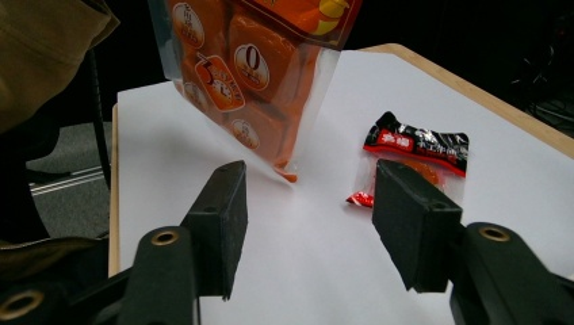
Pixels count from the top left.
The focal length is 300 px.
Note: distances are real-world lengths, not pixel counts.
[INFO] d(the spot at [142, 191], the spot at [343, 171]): 0.23 metres
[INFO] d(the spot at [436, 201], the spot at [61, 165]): 1.62 metres
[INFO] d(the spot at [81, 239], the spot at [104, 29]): 0.27 metres
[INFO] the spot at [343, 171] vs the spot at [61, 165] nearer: the spot at [343, 171]
